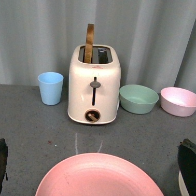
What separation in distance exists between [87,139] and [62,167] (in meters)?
0.126

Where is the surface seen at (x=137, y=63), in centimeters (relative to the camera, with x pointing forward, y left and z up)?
(70.9, -12.8, 11.4)

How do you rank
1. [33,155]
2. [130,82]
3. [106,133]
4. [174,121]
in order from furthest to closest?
[130,82] → [174,121] → [106,133] → [33,155]

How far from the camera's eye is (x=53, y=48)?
2.220ft

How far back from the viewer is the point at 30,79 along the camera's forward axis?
0.748 m

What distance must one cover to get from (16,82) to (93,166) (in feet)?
1.573

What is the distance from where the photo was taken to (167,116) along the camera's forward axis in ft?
2.116

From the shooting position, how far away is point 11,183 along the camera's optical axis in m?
0.383

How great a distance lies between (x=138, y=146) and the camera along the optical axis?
20.46 inches

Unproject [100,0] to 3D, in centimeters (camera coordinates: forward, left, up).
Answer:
(61.0, -0.7, 28.3)

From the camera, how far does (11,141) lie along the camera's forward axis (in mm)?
480

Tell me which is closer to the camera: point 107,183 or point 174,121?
point 107,183

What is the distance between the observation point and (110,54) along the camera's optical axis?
58.8 centimetres

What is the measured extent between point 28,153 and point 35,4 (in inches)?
16.67

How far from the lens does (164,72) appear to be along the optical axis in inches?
28.26

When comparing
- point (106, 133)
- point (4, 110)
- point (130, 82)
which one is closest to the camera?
point (106, 133)

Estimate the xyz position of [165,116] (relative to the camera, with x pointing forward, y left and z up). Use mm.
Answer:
(643, -199, -57)

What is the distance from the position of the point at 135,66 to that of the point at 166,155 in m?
0.323

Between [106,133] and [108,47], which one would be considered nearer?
[106,133]

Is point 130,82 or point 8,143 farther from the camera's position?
point 130,82

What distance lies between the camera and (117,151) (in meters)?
0.496

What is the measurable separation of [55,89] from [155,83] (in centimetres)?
35.6

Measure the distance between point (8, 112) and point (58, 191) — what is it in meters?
0.309
